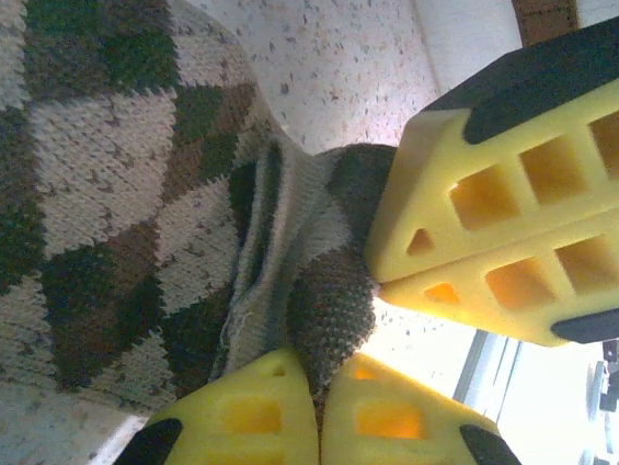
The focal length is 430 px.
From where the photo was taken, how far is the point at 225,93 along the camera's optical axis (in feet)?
0.301

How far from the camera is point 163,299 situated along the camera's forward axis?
0.090m

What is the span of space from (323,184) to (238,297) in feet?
0.105

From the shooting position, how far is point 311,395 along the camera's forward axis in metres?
0.072

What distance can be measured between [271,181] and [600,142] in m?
0.065

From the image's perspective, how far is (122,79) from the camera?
0.253 ft

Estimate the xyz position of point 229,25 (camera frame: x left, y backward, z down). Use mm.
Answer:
(21, -110, -54)

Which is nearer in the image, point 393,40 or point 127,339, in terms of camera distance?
point 127,339

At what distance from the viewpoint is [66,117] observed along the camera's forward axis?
0.236ft

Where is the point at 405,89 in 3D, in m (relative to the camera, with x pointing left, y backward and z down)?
(-0.042, -0.182, -0.062)

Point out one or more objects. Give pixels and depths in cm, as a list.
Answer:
- brown-and-tan argyle sock [94,166]: 7.6 cm

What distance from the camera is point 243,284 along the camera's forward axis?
0.311ft

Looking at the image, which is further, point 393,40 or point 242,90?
point 393,40

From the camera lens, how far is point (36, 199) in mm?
70

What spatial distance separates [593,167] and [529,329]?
0.113ft

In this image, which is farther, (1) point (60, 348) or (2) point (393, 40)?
(2) point (393, 40)

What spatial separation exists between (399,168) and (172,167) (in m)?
0.047

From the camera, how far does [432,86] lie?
0.202 m
